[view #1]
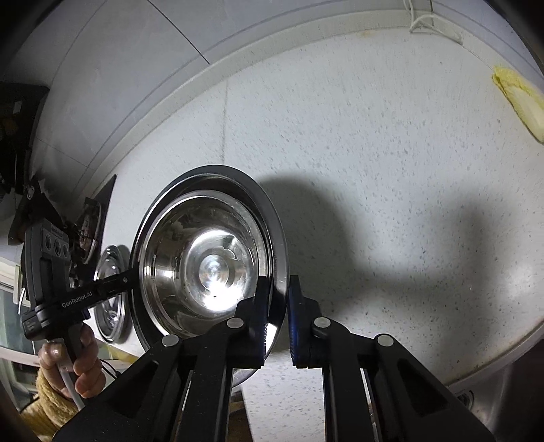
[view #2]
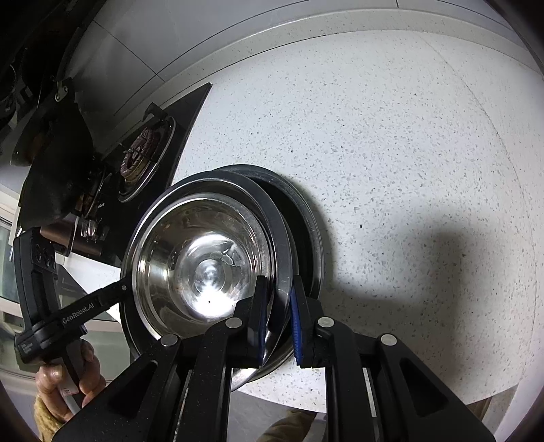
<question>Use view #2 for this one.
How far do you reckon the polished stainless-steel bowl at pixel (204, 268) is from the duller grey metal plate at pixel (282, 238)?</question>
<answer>0.093 m</answer>
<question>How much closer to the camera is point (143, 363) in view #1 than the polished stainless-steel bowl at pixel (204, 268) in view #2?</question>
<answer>0.131 m</answer>
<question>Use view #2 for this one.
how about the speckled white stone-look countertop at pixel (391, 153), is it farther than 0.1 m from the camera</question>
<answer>yes</answer>
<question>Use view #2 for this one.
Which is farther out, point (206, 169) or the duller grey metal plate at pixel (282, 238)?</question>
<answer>point (206, 169)</answer>
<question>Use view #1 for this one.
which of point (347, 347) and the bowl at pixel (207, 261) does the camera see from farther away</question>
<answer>the bowl at pixel (207, 261)</answer>
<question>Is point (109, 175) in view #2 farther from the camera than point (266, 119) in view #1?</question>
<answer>yes</answer>
